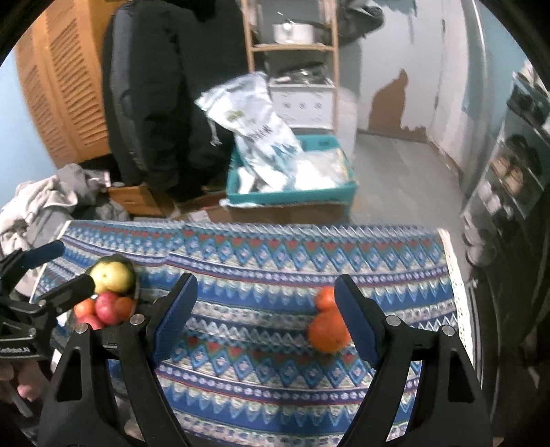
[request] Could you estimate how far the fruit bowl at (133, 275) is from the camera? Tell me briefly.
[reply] It's roughly 345 millimeters from the lens.
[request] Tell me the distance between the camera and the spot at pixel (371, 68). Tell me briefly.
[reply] The spot at pixel (371, 68) sits about 1037 millimeters away.
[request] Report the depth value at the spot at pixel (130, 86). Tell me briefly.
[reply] Roughly 426 millimeters from the viewpoint.
